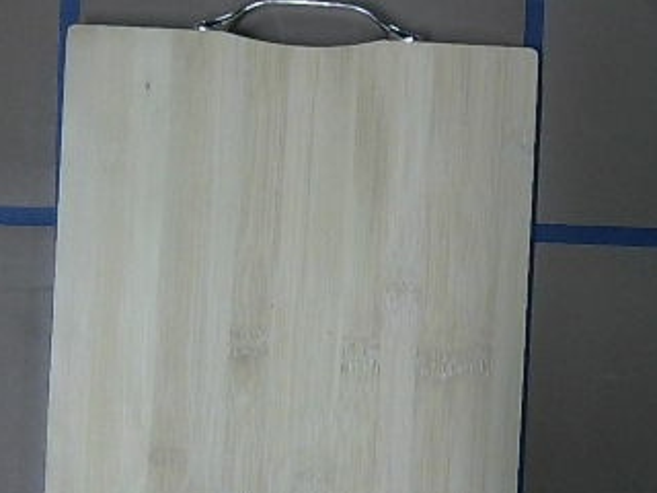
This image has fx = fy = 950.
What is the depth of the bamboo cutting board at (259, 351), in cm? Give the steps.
Physical size ≈ 24.1 cm
Endpoints: (54, 341), (521, 366)
Size in the image = sqrt((521 - 54)^2 + (366 - 341)^2) = 468 px
Distance from the camera = focal length * physical size / size in the image = 950 * 24.1 / 468 = 48.9 cm
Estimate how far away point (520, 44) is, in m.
0.498
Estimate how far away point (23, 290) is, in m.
0.500
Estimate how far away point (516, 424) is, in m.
0.494
